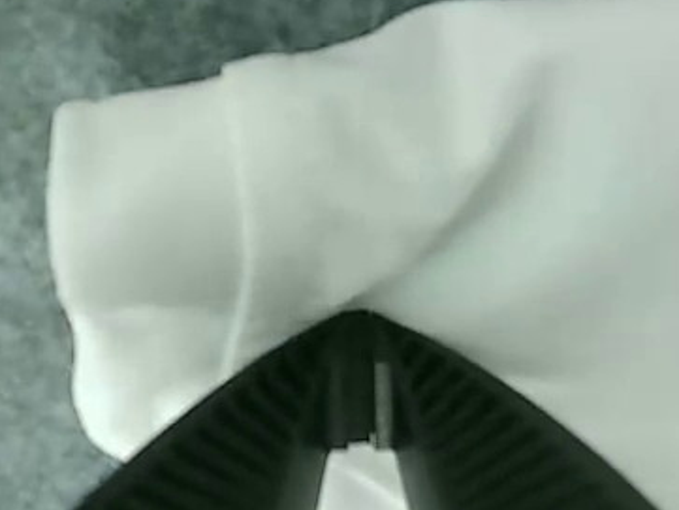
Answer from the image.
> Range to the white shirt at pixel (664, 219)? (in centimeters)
Close to 10.4 cm.
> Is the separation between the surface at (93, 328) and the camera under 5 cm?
nope
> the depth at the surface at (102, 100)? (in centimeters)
Roughly 10.8 cm.
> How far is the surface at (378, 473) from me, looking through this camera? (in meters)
0.125 m or so.
